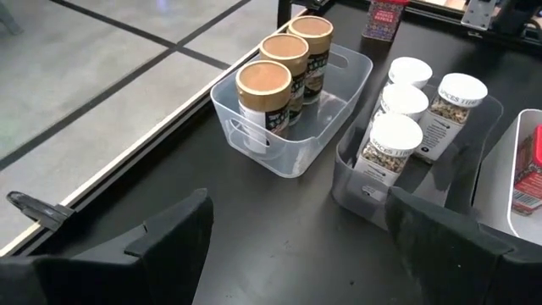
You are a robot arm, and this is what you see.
How far to go forward till I'm level with the tan-topped jar at (283, 47), in m? Answer: About 0.254 m
